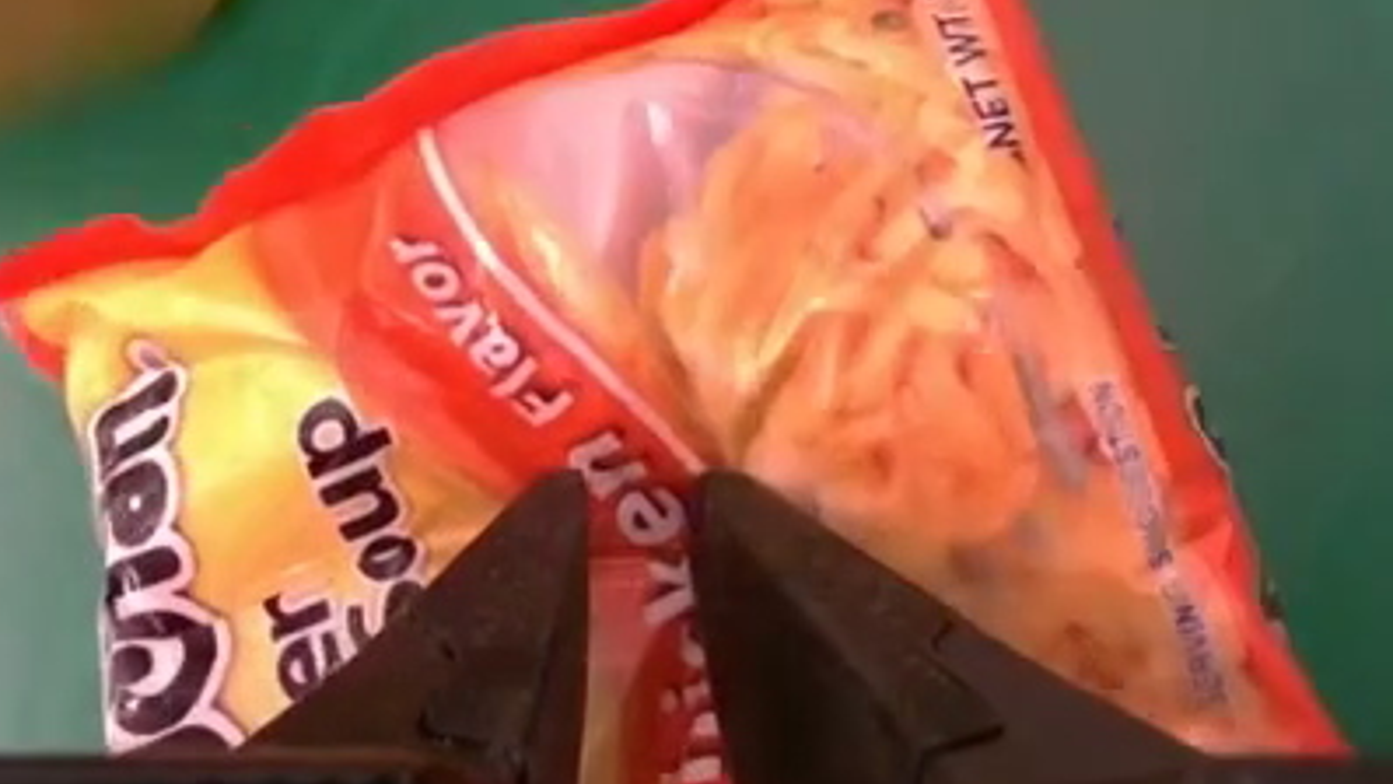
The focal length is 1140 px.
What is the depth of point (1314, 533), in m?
0.109
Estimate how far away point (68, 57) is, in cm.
15.6
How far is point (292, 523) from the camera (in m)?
0.119
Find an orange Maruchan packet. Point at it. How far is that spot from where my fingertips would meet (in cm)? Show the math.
Where the fingertips would meet: at (646, 520), depth ≈ 11.0 cm
Orange Maruchan packet: at (698, 236), depth ≈ 11.8 cm
Forward = object depth - fingertip depth = 11.8 - 11.0 = 0.8 cm
Right of the fingertips ≈ 0.6 cm
Down from the fingertips ≈ -2.8 cm
Total distance = sqrt(forward^2 + right^2 + down^2) = sqrt(0.8^2 + 0.6^2 + (-2.8)^2) = 3.0 cm
